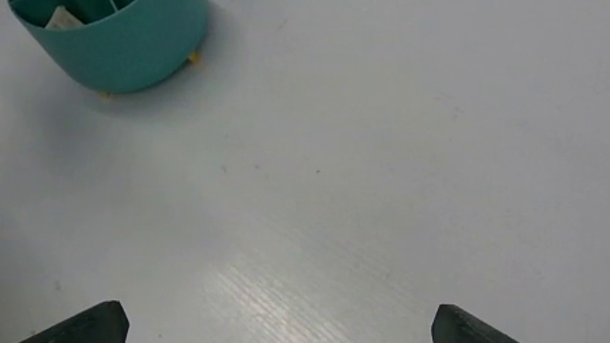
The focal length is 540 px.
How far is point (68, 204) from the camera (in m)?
0.45
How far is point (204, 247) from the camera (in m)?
0.41
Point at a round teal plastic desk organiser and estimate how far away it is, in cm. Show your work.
Location: (142, 30)
Endpoints: (11, 6), (205, 6)
Size in the image = 205 - 11 = 194 px
Physical size ≈ 15.4 cm
Distance from the camera = focal length * physical size / size in the image = 540 * 15.4 / 194 = 42.9 cm
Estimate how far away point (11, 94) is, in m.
0.52
